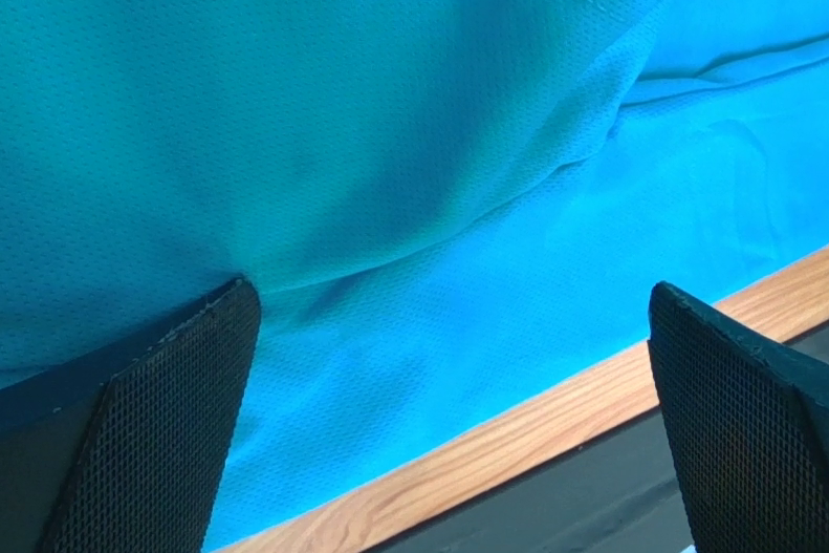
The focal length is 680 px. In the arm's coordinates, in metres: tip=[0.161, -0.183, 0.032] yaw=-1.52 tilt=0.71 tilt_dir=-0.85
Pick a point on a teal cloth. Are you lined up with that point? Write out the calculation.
Teal cloth: pixel (465, 76)
Where the gripper would land, going straight down: (400, 250)
Gap right in the image ~ 0.018 m
Gap up in the image ~ 0.040 m
Image right, in the arm's axes = (cos(yaw), sin(yaw)) = (cos(-1.52), sin(-1.52)) = (0.051, -0.999)
Image up, in the arm's axes = (-sin(yaw), cos(yaw)) = (0.999, 0.051)
Move = gap right * image right + gap up * image up = 0.018 * (0.051, -0.999) + 0.040 * (0.999, 0.051) = (0.041, -0.016) m
Goal = tip + move = (0.161, -0.183) + (0.041, -0.016) = (0.202, -0.199) m
Distance to move = sqrt(0.041**2 + (-0.016)**2) = 0.044 m
Lined up (within 0.02 m)? 0.044 >= 0.02, so no
